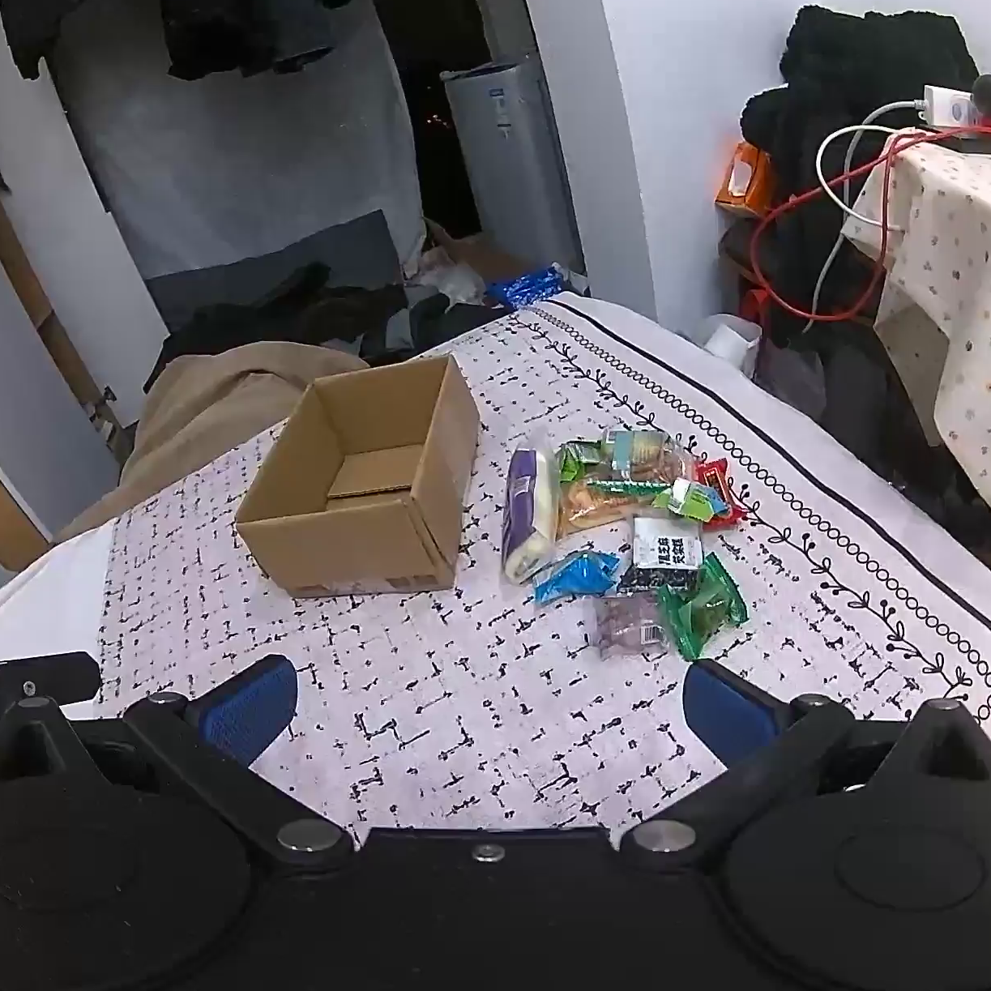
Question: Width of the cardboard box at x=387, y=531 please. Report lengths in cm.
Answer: 18

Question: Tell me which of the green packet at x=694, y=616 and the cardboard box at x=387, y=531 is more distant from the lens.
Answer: cardboard box

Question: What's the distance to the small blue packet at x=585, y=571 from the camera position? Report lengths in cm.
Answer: 41

